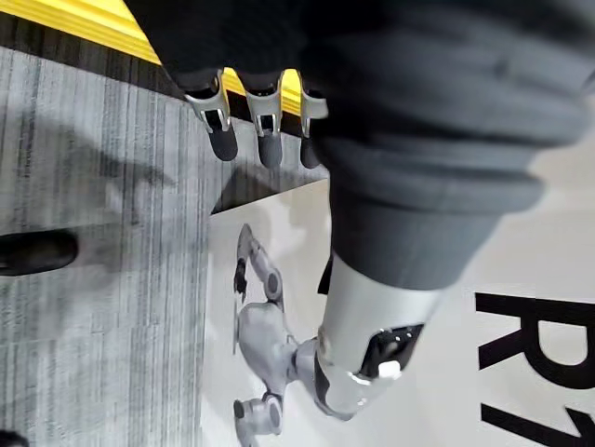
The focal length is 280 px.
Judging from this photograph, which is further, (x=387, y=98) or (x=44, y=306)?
(x=44, y=306)

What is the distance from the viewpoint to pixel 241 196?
2.258 feet

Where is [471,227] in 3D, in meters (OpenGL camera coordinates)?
(0.036, 0.001, -0.059)

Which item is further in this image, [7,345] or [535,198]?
[7,345]

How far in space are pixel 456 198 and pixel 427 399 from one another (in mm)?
204

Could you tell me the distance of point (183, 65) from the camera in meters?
0.08

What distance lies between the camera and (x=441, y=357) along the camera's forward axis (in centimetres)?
19.6

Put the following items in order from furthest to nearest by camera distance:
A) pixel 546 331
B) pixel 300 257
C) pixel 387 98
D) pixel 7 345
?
pixel 7 345
pixel 300 257
pixel 546 331
pixel 387 98

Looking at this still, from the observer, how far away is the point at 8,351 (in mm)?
434

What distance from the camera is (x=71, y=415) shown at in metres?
0.47

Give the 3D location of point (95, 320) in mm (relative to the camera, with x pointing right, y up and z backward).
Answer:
(-379, -162, -504)

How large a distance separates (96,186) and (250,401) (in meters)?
0.47

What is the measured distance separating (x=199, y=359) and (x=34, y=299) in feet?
1.02

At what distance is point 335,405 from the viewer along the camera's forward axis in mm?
113

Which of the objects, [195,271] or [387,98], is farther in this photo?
[195,271]

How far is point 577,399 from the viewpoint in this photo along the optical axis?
14.0 centimetres

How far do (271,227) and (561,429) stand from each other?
13.00 inches

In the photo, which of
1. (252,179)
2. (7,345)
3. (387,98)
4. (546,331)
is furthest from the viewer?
(252,179)

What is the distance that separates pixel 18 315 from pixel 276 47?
621 mm

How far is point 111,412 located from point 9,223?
1.212ft

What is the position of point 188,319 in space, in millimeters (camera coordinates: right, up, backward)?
(-248, -189, -594)

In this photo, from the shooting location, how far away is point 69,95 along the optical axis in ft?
1.69

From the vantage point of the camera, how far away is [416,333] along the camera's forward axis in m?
0.08
